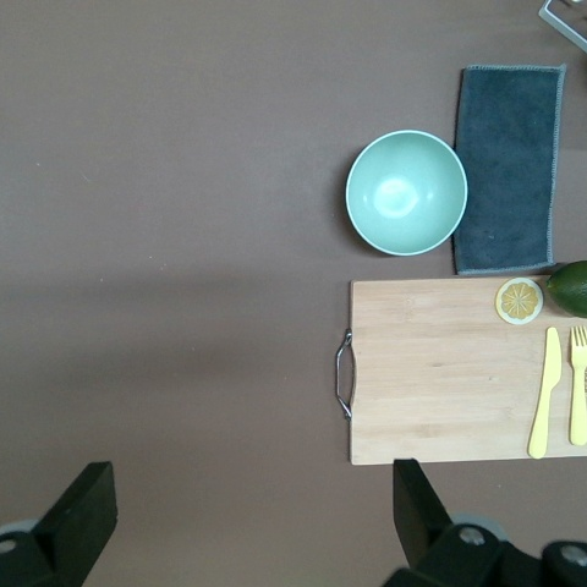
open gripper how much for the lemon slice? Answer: About 2.3 in.
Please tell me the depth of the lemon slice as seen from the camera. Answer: About 22.5 in.
